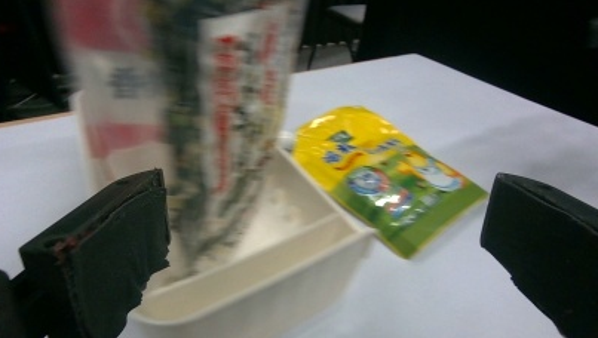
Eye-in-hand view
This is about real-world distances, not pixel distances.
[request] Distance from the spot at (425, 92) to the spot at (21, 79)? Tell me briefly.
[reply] Looks like 179.9 cm.
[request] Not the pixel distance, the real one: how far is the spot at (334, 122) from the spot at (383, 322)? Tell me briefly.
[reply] Around 24.6 cm, point to point.
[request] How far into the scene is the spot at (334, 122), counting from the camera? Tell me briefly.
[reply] About 40.4 cm from the camera.
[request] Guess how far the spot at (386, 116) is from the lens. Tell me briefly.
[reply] 46.5 cm, roughly.
